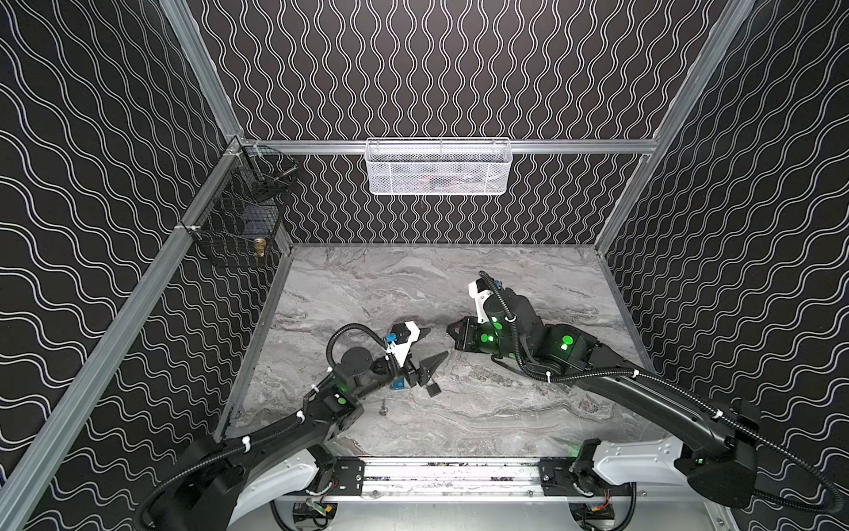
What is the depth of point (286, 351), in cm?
96.4
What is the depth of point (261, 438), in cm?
49.2
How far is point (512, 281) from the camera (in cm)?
112.7
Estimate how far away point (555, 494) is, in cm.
73.4
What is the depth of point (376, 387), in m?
0.658
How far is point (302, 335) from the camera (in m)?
0.993
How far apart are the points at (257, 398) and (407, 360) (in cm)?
49.0
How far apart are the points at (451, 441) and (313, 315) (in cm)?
55.7
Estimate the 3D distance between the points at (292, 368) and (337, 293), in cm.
27.9
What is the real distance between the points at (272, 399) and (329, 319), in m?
0.269
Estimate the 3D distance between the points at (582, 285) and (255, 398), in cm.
105.1
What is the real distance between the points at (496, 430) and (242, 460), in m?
0.578
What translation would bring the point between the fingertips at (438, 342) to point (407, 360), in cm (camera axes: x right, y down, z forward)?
-6.5, 2.1, -7.8
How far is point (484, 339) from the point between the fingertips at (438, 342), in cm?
16.6
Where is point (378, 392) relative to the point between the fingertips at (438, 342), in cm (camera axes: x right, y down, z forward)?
-12.4, 8.8, -6.7
